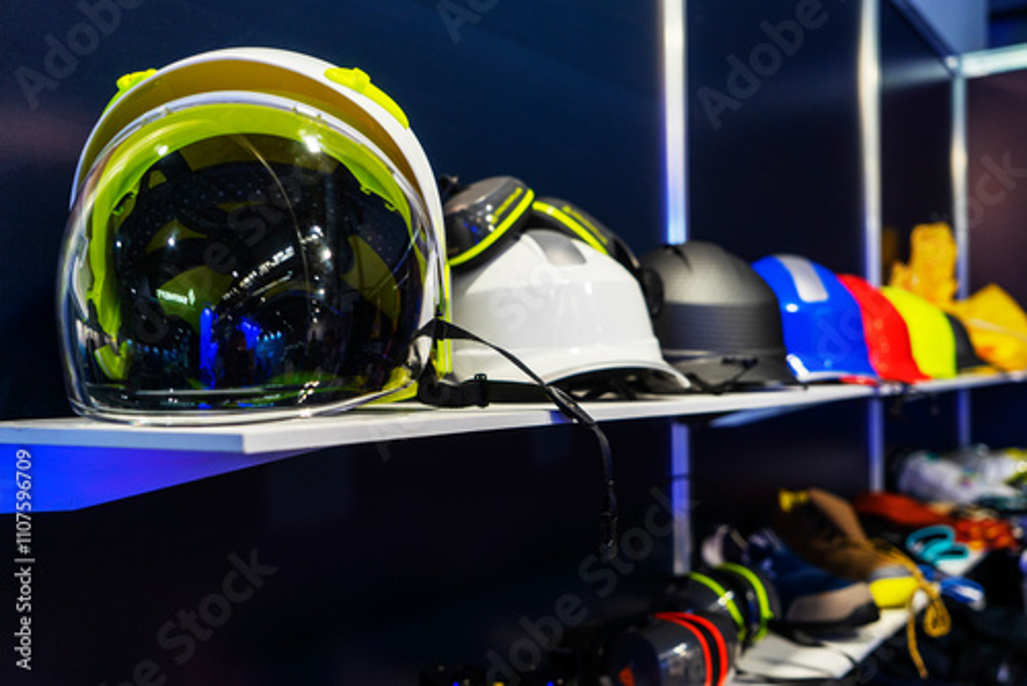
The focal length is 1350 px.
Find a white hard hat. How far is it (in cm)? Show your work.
Pixel: (557, 317)
Edge pixels: (452, 286), (685, 378)
Span in pixels = √((685 − 452)² + (378 − 286)²) = 251 px
True span ≈ 23.9 cm
Distance from the camera = focal length × true span / span in pixels = 1350 × 23.9 / 251 = 128.5 cm
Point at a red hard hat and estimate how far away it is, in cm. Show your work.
Pixel: (884, 333)
Edge pixels: (851, 274), (910, 383)
Span in pixels = √((910 − 851)² + (383 − 274)²) = 124 px
True span ≈ 16.9 cm
Distance from the camera = focal length × true span / span in pixels = 1350 × 16.9 / 124 = 184.0 cm
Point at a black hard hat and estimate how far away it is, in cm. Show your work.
Pixel: (717, 317)
Edge pixels: (664, 245), (767, 383)
Span in pixels = √((767 − 664)² + (383 − 245)²) = 172 px
True span ≈ 19.0 cm
Distance from the camera = focal length × true span / span in pixels = 1350 × 19.0 / 172 = 149.1 cm
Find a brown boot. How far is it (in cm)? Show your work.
Pixel: (841, 543)
Edge pixels: (779, 498), (908, 594)
Span in pixels = √((908 − 779)² + (594 − 498)²) = 161 px
True span ≈ 23.0 cm
Distance from the camera = focal length × true span / span in pixels = 1350 × 23.0 / 161 = 192.9 cm
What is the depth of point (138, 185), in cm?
108.3
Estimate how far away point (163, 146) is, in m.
1.09
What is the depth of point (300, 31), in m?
1.34
